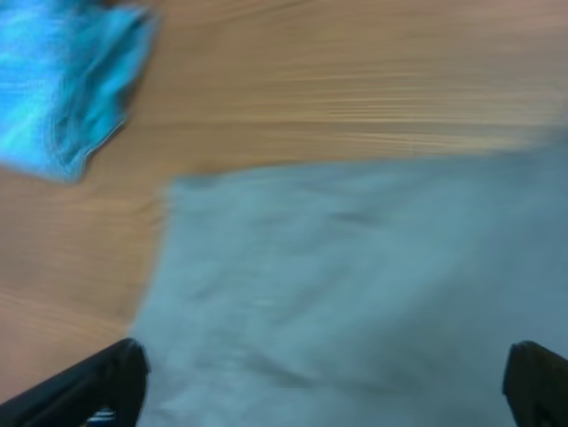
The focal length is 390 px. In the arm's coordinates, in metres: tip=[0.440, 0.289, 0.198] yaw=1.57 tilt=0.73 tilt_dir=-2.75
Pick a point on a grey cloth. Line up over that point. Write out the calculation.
Grey cloth: at (357, 278)
Spot straight below the gripper: (420, 329)
Gap right in the picture ≈ -0.047 m
Gap up in the picture ≈ 0.038 m
Picture right, in the arm's axes = (cos(yaw), sin(yaw)) = (cos(1.57), sin(1.57)) = (0.001, 1.000)
Picture up, in the arm's axes = (-sin(yaw), cos(yaw)) = (-1.000, 0.001)
Move = gap right · picture right + gap up · picture up = -0.047 · (0.001, 1.000) + 0.038 · (-1.000, 0.001) = (-0.038, -0.047) m
Target = tip + move = (0.440, 0.289) + (-0.038, -0.047) = (0.402, 0.242) m
Length of the move = √((-0.038)² + (-0.047)²) = 0.060 m
Already lined up (within 0.02 m)? 0.060 ≥ 0.02, so no
